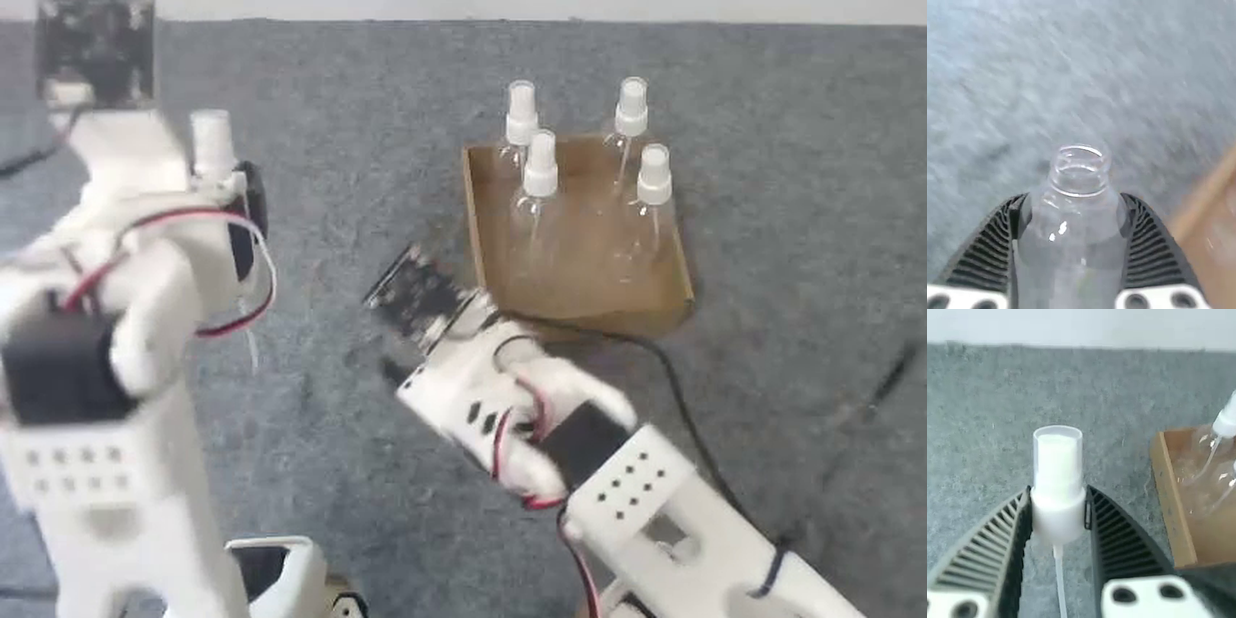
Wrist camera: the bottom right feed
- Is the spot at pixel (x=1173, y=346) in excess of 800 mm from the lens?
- nope
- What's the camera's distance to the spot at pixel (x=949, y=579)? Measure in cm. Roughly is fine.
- 8 cm
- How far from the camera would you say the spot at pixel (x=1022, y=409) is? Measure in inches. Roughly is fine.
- 17 in
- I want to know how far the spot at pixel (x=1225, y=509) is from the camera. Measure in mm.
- 373 mm
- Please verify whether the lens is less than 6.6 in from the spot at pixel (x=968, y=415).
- nope
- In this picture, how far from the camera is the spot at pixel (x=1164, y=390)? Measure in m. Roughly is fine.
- 0.46 m
